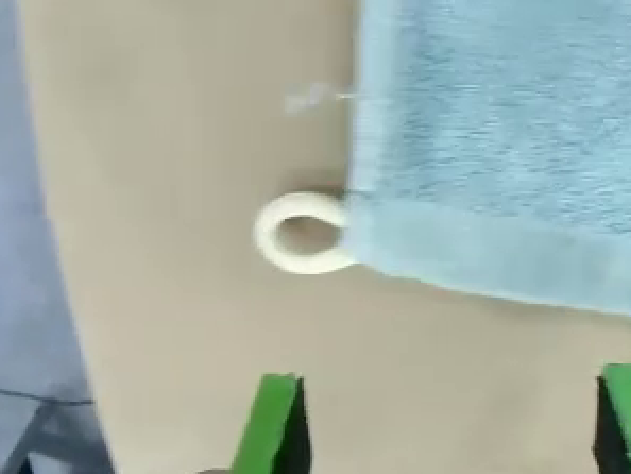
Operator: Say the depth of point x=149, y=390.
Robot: 24cm.
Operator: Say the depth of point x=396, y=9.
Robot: 17cm.
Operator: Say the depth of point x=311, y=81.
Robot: 18cm.
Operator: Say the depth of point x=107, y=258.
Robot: 22cm.
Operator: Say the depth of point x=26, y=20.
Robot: 20cm.
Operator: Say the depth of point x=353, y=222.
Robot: 19cm.
